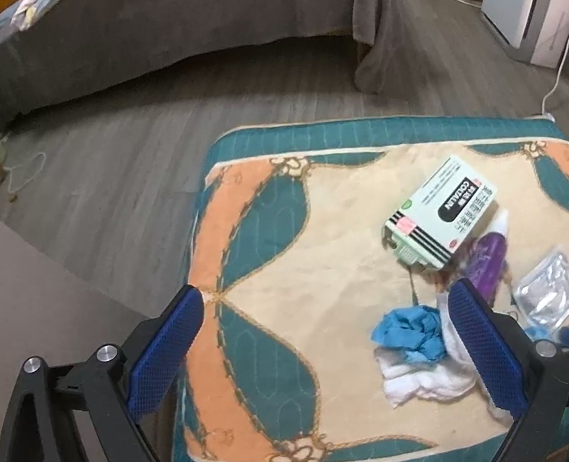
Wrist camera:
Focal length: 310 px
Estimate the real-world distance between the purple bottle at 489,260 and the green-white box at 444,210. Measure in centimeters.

6.9 centimeters

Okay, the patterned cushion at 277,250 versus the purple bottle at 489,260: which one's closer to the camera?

The purple bottle

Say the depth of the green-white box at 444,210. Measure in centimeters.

27.8 centimeters

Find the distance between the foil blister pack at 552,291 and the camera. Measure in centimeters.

22.6 centimeters

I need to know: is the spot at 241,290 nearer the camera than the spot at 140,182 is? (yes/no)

Yes

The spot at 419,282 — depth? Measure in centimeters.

27.1 centimeters

